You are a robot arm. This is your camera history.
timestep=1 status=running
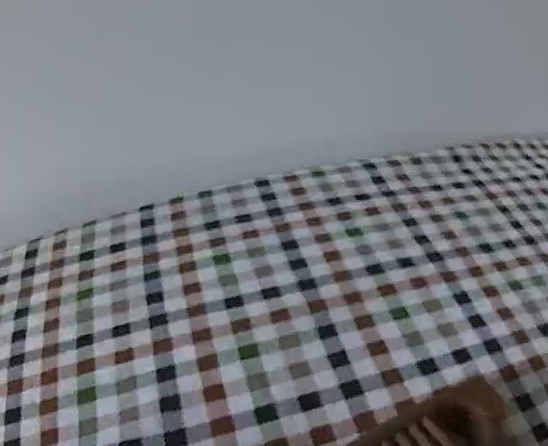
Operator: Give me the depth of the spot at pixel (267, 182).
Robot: ~220 mm
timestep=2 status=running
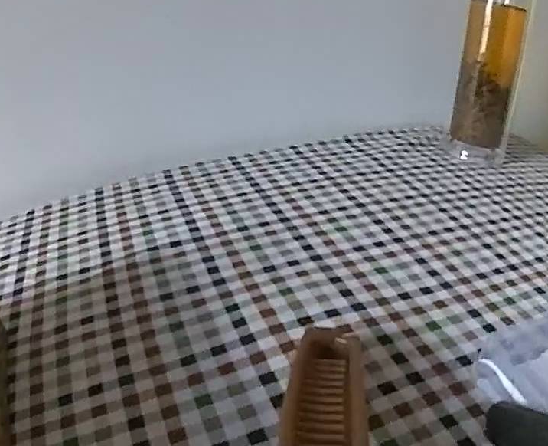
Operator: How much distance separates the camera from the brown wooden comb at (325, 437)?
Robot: ~113 mm
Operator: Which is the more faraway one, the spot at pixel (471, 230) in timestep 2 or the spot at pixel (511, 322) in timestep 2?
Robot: the spot at pixel (471, 230) in timestep 2
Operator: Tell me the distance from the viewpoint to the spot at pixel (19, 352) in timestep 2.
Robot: ~189 mm
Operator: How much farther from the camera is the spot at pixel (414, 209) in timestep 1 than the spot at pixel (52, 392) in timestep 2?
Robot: 36 mm
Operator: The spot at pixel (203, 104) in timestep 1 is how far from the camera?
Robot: ~200 mm
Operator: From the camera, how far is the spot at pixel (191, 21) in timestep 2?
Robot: ~330 mm
